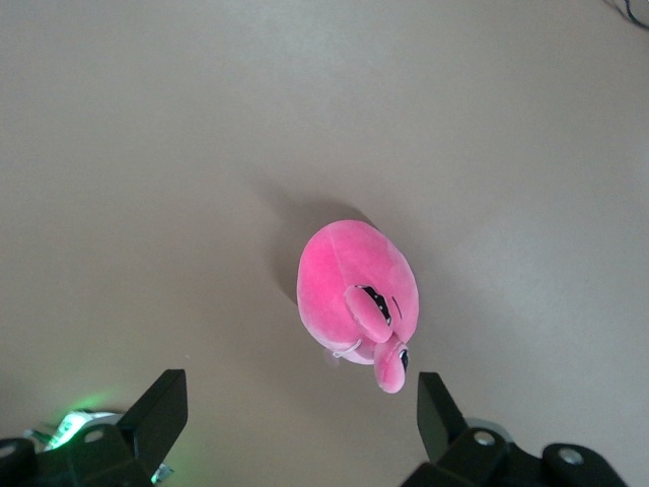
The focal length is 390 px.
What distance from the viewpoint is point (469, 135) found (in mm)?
500

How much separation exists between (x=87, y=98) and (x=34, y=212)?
18.5cm

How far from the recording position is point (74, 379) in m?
0.639

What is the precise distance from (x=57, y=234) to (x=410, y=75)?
0.536m

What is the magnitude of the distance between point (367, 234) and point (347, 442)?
38.6 cm

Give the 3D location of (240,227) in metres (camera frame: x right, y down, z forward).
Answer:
(-0.121, -0.028, 0.550)

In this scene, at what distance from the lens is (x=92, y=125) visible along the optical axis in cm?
51.5

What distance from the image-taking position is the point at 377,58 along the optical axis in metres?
0.477

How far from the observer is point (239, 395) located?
0.635 meters

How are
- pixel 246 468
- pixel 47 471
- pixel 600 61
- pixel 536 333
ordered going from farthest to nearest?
pixel 246 468
pixel 536 333
pixel 600 61
pixel 47 471

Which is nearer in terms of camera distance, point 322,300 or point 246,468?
point 322,300

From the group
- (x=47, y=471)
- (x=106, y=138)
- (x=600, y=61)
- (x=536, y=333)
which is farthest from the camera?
(x=536, y=333)

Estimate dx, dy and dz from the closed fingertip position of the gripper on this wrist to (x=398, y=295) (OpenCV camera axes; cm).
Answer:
(9.2, -0.7, 28.9)

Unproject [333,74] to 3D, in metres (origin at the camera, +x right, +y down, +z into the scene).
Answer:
(0.007, -0.214, 0.485)

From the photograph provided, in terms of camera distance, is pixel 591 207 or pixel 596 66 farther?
pixel 591 207

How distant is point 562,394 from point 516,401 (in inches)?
2.77

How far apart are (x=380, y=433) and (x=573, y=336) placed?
336 mm

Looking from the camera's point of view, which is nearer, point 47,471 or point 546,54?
point 47,471

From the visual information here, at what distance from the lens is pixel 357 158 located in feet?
1.689

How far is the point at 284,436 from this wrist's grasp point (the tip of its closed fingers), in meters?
0.558

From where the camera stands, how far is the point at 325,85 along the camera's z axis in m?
0.489

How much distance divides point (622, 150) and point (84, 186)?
71.6 cm

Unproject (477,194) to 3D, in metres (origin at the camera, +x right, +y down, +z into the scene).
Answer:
(0.200, -0.071, 0.522)

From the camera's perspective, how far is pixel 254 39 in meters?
0.476

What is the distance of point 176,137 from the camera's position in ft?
1.691

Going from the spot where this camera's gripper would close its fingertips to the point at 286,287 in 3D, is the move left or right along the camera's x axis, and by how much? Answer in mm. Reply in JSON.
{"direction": "left", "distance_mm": 49}

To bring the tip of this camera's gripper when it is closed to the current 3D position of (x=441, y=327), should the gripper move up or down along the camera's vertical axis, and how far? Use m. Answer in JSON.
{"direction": "down", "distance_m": 0.056}
